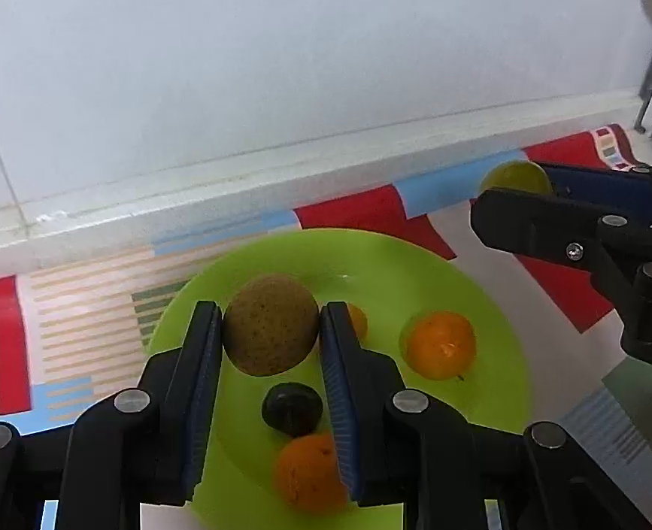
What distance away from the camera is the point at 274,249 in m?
0.301

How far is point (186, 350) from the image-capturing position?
0.311ft

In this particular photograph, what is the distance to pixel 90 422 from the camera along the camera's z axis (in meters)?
0.068

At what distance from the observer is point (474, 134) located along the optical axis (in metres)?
0.377

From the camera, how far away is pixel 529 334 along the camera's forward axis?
0.295 meters

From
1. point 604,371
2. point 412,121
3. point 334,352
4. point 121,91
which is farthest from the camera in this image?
point 412,121

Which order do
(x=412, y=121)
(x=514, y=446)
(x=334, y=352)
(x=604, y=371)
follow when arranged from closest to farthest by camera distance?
(x=514, y=446), (x=334, y=352), (x=604, y=371), (x=412, y=121)

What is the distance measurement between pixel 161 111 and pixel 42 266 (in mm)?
134

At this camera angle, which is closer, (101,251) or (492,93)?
(101,251)

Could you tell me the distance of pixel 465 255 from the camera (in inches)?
13.39

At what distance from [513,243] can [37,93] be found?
24.1 centimetres

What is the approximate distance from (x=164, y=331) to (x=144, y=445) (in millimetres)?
188

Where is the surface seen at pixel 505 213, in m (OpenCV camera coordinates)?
(0.052, -0.013, 0.125)

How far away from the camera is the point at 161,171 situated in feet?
0.924

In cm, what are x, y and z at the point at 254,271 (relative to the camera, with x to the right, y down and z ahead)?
(-4.5, 0.5, 28.9)

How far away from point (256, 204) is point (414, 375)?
15.7 cm

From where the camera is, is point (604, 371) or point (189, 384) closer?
point (189, 384)

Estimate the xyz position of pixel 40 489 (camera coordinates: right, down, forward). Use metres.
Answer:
(-0.047, 0.041, 0.062)

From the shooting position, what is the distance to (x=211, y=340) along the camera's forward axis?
0.101 metres

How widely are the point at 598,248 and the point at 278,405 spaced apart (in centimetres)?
16.7

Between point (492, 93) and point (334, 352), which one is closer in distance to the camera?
point (334, 352)

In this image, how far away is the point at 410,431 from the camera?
7.6 centimetres

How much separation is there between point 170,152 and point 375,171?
0.155 meters
